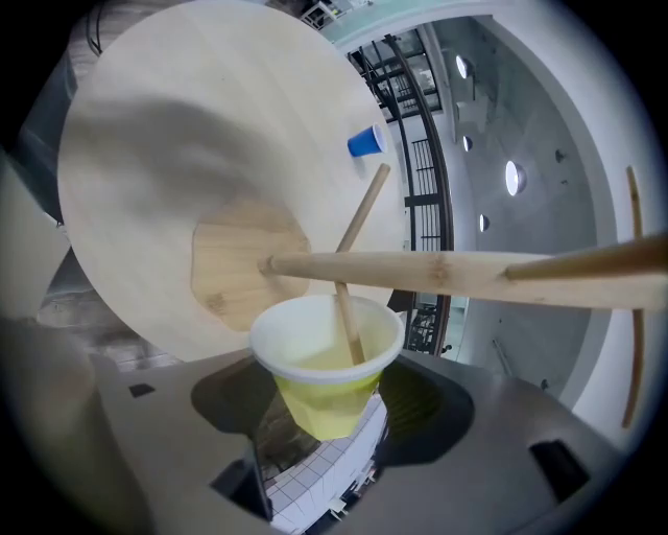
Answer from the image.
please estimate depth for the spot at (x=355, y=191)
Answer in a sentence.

It's 34.7 centimetres away.

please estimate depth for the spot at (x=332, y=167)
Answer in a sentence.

It's 27.7 centimetres away.

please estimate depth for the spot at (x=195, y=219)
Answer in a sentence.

It's 12.3 centimetres away.

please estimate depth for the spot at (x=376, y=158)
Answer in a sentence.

It's 44.8 centimetres away.

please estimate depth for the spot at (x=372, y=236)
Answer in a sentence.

It's 42.6 centimetres away.

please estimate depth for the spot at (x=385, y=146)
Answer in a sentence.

It's 30.9 centimetres away.

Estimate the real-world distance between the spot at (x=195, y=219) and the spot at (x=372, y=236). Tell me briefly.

About 39.4 centimetres, straight-line.

